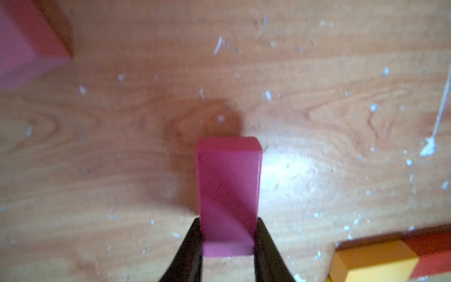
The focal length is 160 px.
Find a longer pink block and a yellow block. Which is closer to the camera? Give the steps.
Longer pink block: at (227, 157), depth: about 6.8 cm
Yellow block: at (386, 261), depth: about 12.3 cm
Depths: 6.8 < 12.3
Closer: longer pink block
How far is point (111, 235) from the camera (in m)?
0.100
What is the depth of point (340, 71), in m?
0.082
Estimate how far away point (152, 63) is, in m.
0.071
